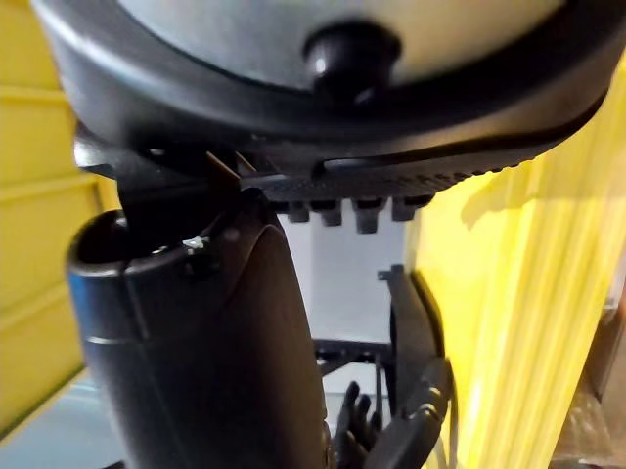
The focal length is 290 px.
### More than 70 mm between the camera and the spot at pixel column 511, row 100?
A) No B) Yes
A)

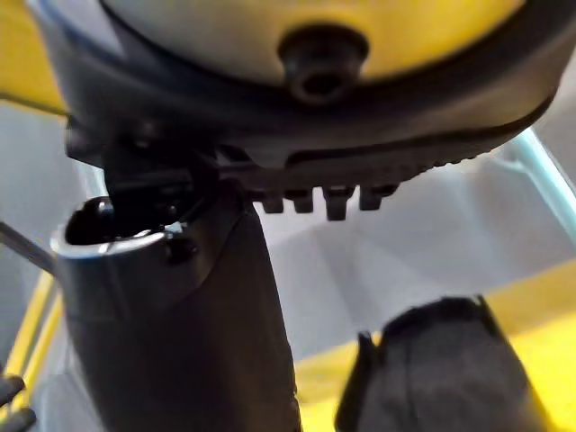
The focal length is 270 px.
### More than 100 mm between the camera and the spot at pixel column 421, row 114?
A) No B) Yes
A)

